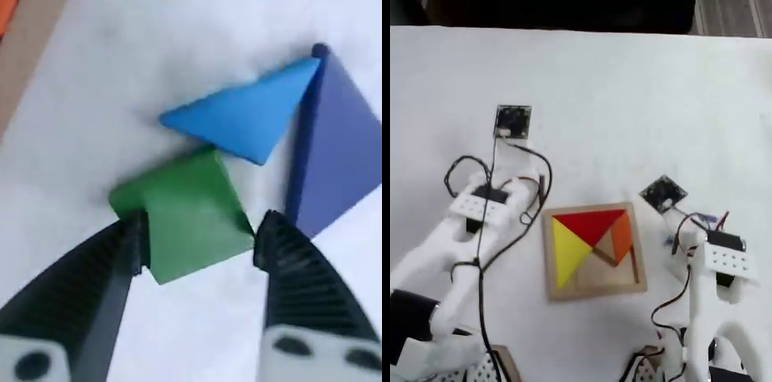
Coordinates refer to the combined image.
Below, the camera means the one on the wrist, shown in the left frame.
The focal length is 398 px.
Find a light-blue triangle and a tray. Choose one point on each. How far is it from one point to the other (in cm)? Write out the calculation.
Light-blue triangle: pixel (242, 117), depth ≈ 10.8 cm
Tray: pixel (0, 126), depth ≈ 10.3 cm
Difference across the image ≈ 6.4 cm
Depth difference = 10.8 - 10.3 = 0.5 cm
Total distance = √(difference across the image² + depth difference²) = √(6.4² + 0.5²) = 6.4 cm
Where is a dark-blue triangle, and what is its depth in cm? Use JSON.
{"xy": [344, 147], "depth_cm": 11.9}
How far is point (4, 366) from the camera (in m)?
0.071
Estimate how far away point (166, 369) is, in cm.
14.5
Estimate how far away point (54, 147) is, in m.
0.115
